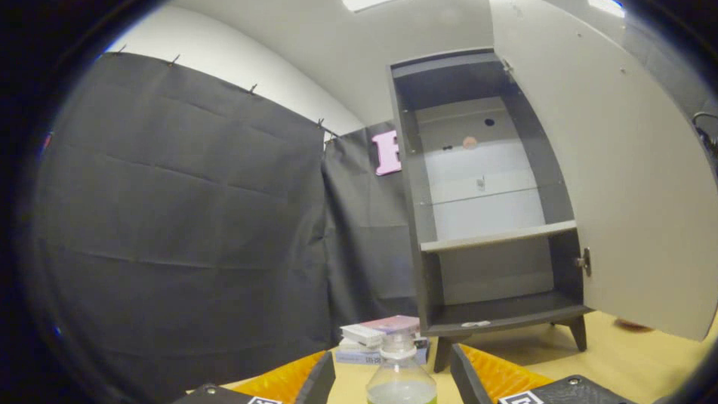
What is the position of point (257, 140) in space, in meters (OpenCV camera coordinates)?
(-0.584, -0.404, 1.258)

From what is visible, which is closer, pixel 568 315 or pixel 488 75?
pixel 568 315

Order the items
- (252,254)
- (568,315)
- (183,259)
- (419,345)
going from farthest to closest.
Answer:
(252,254), (183,259), (419,345), (568,315)

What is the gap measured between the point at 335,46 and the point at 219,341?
298.1cm

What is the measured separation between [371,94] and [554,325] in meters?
3.305

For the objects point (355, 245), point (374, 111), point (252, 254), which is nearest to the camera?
point (252, 254)

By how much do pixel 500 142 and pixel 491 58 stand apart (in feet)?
1.249

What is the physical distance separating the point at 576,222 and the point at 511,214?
1.115ft

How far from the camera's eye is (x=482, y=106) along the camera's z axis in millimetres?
880

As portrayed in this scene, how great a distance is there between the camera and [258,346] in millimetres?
838

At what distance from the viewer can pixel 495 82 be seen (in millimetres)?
739

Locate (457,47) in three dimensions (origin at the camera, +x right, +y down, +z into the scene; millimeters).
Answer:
(1026, -2034, 2025)

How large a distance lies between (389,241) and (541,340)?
36.10 inches

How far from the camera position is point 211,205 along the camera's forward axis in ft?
3.070

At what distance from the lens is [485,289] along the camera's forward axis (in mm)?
671

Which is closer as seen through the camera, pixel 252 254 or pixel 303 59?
pixel 252 254

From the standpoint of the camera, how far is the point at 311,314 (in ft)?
3.742

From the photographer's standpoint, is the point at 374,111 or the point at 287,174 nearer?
the point at 287,174

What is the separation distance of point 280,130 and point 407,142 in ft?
3.475

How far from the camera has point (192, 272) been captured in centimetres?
76.9

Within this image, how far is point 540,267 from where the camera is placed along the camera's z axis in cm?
60.6

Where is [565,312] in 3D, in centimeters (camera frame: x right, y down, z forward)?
(43.6, 25.7, 31.9)

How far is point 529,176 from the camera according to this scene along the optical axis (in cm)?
70.9
